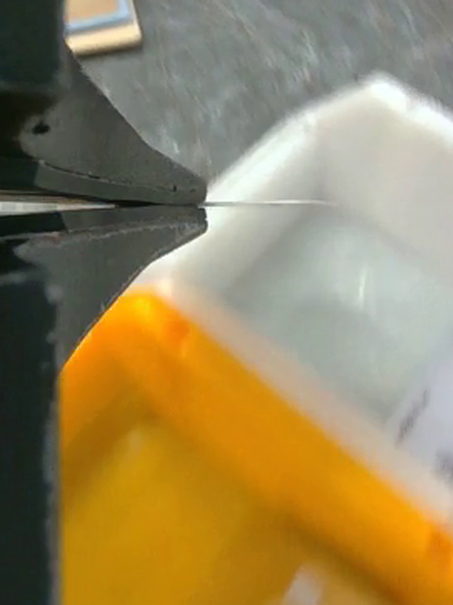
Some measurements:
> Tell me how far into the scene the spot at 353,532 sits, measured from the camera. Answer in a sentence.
The camera is 8 in from the spot at 353,532.
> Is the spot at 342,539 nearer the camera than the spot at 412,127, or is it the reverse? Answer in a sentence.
That's the spot at 342,539.
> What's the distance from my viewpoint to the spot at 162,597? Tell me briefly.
Depth: 10 in.
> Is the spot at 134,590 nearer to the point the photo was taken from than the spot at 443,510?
no
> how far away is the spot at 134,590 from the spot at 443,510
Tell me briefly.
Around 4 in.
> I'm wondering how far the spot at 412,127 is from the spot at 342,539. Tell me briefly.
Around 5 in, point to point.
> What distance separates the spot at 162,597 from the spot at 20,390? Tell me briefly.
Around 9 in, point to point.
